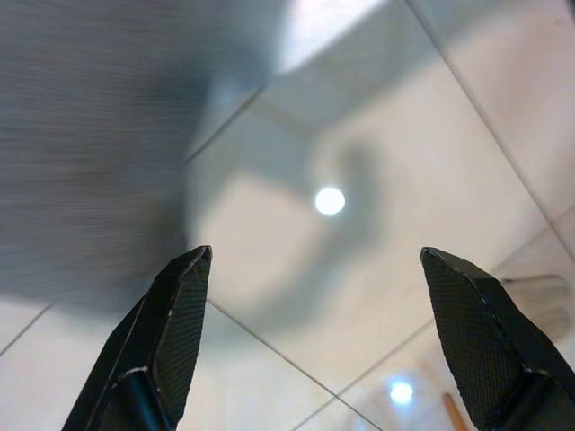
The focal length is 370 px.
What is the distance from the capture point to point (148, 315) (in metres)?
0.077

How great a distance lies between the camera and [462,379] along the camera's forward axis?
0.286 ft

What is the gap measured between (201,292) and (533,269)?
100.9 centimetres

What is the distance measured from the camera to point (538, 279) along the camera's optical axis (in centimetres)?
89.1

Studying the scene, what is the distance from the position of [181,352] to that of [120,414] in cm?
1.8

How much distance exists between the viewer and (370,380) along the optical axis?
890 mm

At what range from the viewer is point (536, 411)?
0.068m

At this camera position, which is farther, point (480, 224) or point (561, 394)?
point (480, 224)

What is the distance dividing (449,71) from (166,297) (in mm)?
786

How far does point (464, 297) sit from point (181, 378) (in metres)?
0.069

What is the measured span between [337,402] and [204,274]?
912mm

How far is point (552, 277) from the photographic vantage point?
897 millimetres

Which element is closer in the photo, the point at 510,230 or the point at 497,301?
the point at 497,301

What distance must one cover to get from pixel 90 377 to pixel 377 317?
0.841 meters

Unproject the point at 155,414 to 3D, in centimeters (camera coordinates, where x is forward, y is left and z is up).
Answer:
(6.9, 2.5, -3.9)

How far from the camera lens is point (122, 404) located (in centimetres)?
6.4

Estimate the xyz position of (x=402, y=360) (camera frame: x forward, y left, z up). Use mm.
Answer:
(886, -282, -369)

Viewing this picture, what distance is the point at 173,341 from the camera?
0.077 meters

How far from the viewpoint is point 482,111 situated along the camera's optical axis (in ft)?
2.507

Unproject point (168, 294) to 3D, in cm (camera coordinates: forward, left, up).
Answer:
(8.2, 2.7, -1.9)

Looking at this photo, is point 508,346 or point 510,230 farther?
point 510,230
